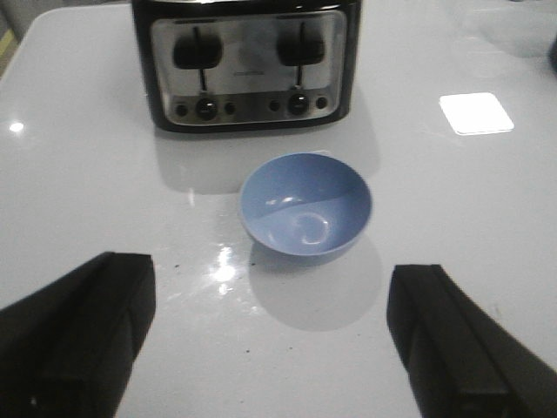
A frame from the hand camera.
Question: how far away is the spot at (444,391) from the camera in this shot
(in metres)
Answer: around 0.078 meters

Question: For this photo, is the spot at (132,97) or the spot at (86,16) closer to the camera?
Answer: the spot at (132,97)

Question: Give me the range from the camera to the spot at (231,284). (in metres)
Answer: around 0.424 meters

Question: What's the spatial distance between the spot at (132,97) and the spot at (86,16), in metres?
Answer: around 0.287 meters

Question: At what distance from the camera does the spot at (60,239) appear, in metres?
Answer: around 0.464 meters

